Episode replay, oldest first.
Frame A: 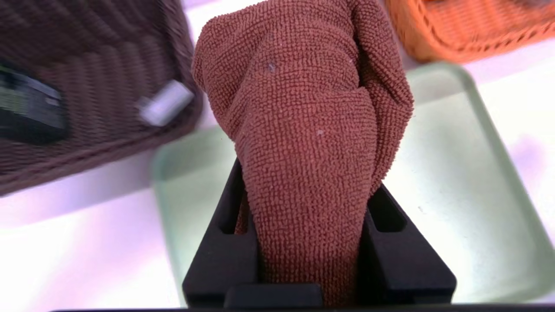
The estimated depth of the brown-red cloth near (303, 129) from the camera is 70 mm.
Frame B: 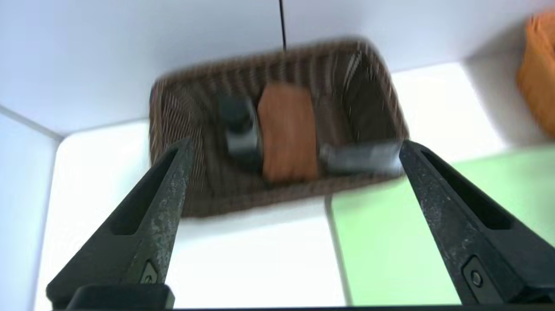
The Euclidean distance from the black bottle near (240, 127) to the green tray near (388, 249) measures 251 mm.
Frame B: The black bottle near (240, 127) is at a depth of 305 mm.
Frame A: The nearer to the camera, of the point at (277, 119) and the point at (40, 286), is the point at (277, 119).
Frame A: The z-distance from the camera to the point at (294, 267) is 71 mm.
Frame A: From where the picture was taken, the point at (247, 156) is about 76 mm away.
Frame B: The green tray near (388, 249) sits 370 mm from the camera.
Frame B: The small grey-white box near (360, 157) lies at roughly 345 mm from the camera.
